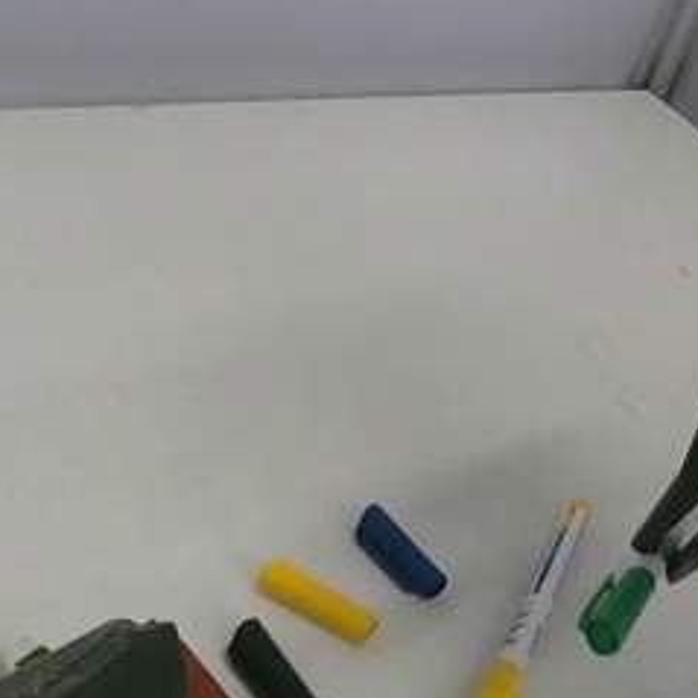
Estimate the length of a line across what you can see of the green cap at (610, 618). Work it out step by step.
Actual size ≈ 2.8 cm
Edge pixels: (592, 646), (643, 568)
Size in the image = sqrt((643 - 592)^2 + (646 - 568)^2) = 93 px
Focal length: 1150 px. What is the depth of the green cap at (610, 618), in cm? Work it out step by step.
Depth = focal length * actual size / size in the image = 1150 * 2.8 / 93 = 34.6 cm
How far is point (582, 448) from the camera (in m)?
0.509
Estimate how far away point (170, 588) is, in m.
0.383
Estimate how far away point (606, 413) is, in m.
0.533
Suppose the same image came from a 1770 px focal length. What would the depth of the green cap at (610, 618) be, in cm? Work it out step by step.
Depth = focal length * actual size / size in the image = 1770 * 2.8 / 93 = 53.3 cm
